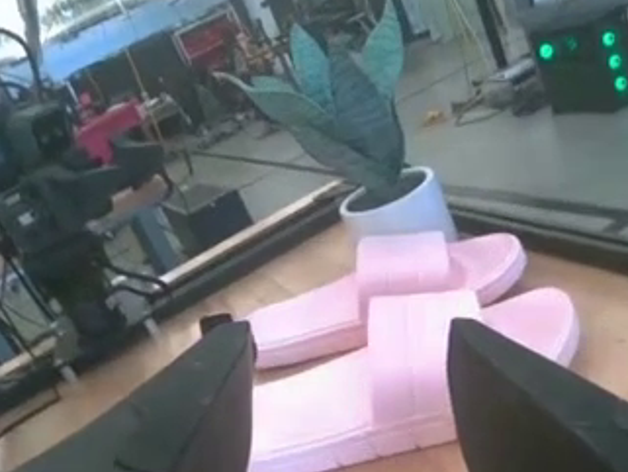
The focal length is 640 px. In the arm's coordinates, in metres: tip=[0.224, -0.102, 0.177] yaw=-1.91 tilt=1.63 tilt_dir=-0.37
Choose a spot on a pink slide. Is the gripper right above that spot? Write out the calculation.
Pink slide: at (355, 412)
Going straight down, the gripper lands: below the image
Gap right in the image ≈ -0.044 m
Gap up in the image ≈ 0.243 m
Image right, in the arm's axes = (cos(yaw), sin(yaw)) = (cos(-1.91), sin(-1.91)) = (-0.333, -0.943)
Image up, in the arm's axes = (-sin(yaw), cos(yaw)) = (0.943, -0.333)
Move = gap right · image right + gap up · image up = -0.044 · (-0.333, -0.943) + 0.243 · (0.943, -0.333) = (0.244, -0.039) m
New position = tip + move = (0.224, -0.102) + (0.244, -0.039) = (0.468, -0.141) m
Distance to move = √(0.244² + (-0.039)²) = 0.247 m
Lined up (within 0.02 m)? 0.247 ≥ 0.02, so no
